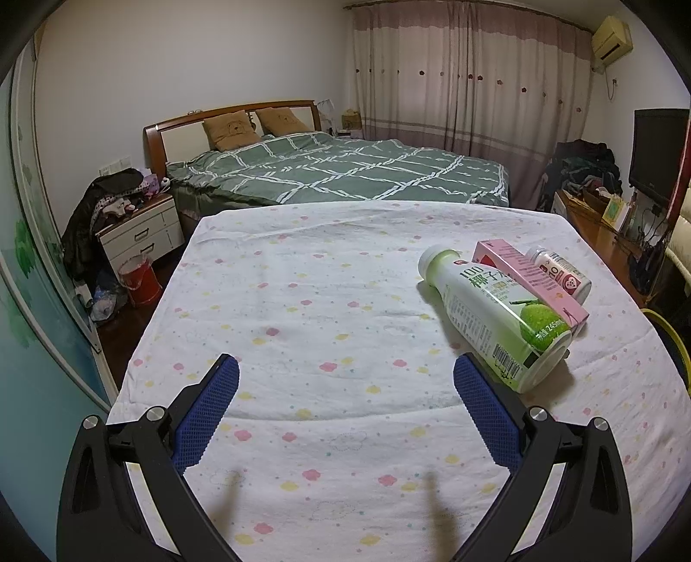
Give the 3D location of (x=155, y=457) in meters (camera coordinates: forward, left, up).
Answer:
(0.045, 0.048, -0.045)

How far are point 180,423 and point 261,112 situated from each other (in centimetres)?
265.3

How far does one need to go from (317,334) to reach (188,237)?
174.8 centimetres

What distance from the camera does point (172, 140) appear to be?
4.896ft

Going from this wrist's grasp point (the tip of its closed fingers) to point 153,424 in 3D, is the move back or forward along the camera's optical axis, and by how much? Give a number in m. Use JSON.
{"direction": "back", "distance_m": 0.074}

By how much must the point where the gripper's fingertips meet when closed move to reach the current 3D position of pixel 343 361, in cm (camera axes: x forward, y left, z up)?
(5.2, -0.1, -1.9)

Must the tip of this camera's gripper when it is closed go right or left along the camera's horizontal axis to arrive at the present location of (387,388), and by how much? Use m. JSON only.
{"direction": "right", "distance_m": 0.029}

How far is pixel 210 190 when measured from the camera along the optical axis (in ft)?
4.090

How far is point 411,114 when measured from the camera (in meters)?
2.566

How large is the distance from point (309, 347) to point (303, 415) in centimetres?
5.5

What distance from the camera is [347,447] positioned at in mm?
132

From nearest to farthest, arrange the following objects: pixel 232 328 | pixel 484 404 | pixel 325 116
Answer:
1. pixel 484 404
2. pixel 232 328
3. pixel 325 116

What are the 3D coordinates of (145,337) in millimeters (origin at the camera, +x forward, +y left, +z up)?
(195, 185, -49)

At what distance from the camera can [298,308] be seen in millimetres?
227

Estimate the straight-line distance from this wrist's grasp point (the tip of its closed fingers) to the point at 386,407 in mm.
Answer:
55

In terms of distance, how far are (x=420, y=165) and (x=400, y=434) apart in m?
1.618

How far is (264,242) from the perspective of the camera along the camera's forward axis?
12.22 inches

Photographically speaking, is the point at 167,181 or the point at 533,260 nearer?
the point at 533,260

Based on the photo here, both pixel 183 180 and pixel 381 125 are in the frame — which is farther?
pixel 381 125

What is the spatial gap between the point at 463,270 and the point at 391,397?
108 millimetres

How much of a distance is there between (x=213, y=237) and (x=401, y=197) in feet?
2.599

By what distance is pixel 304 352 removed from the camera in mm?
190

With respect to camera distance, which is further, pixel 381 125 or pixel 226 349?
pixel 381 125

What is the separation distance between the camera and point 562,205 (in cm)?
125.9

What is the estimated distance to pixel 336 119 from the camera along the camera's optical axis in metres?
2.967

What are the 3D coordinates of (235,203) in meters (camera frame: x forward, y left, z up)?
(1.132, 0.504, 0.381)

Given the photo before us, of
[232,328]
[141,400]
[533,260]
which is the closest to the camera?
[141,400]
